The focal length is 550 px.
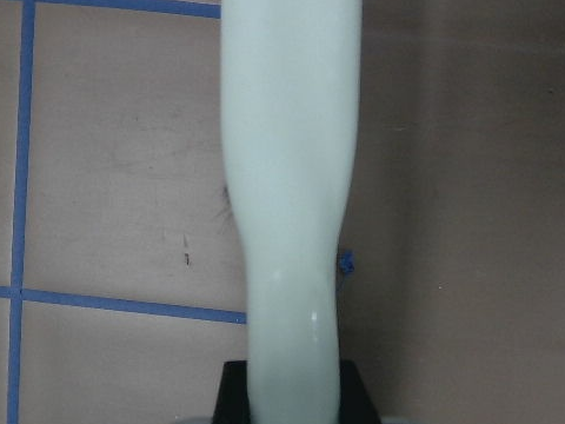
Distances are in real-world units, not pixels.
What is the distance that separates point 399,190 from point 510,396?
0.644ft

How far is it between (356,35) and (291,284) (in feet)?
0.23

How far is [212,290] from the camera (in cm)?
44.6

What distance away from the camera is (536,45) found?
1.361 ft

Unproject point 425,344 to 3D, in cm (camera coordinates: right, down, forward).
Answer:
(11.6, 10.8, 45.5)

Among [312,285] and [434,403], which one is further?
[434,403]

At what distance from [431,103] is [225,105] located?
0.31 m

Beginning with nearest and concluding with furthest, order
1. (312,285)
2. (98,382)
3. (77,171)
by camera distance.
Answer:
1. (312,285)
2. (77,171)
3. (98,382)

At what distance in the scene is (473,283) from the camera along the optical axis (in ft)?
1.46

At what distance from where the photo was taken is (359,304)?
0.45 metres

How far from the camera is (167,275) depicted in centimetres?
44.3

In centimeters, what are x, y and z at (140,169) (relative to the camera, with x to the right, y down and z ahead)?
(-11.3, -3.4, 42.8)

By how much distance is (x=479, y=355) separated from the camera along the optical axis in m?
0.46

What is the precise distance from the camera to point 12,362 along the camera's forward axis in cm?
45.5

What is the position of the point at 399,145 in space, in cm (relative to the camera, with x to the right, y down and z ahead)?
(9.0, -5.2, 42.7)

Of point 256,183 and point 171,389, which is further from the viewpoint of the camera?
point 171,389

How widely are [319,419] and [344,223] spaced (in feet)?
1.01

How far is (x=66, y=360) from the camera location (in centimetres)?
45.5

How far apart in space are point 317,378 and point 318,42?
8.6cm

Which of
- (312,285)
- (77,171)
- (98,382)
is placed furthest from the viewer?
(98,382)

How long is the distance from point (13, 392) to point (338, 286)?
0.956ft

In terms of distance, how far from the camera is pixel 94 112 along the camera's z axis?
42.0cm

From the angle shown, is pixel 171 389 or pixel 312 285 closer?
pixel 312 285
